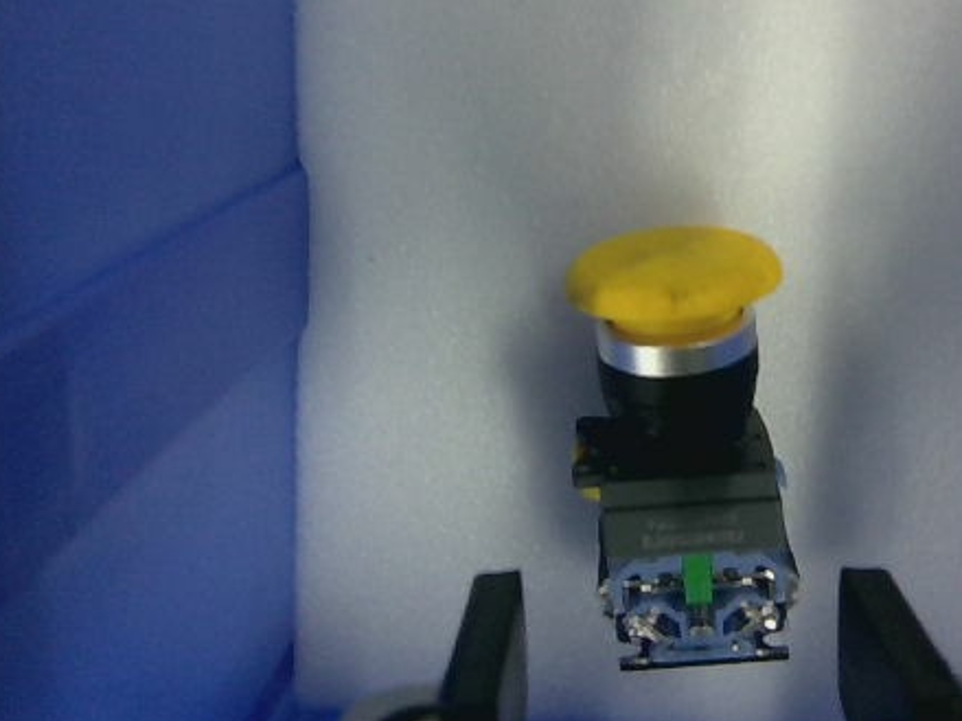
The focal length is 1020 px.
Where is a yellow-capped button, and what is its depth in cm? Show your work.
Pixel: (676, 285)
Edges: (566, 284), (776, 284)
Size in pixels = 776 − 566 = 210 px
Real size ≈ 3.9 cm
Depth = focal length × real size ÷ size in pixels = 1020 × 3.9 ÷ 210 = 18.9 cm
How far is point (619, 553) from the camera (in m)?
0.18
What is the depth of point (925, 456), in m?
0.21
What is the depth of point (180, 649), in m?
0.17
